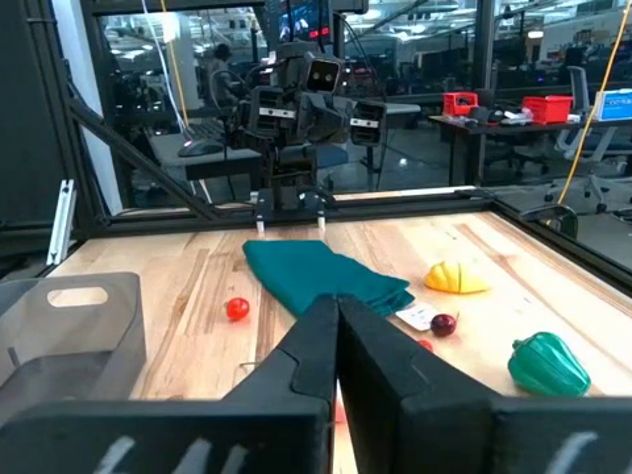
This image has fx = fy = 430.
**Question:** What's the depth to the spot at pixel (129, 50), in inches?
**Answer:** around 134.7 in

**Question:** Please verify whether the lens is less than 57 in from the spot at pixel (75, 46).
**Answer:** no

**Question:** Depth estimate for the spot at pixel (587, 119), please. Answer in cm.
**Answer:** around 249.7 cm

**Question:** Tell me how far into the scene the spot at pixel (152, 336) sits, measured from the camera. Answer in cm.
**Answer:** around 44.3 cm

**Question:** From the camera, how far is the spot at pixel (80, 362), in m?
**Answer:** around 0.399 m

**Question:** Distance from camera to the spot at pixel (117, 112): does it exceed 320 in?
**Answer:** no

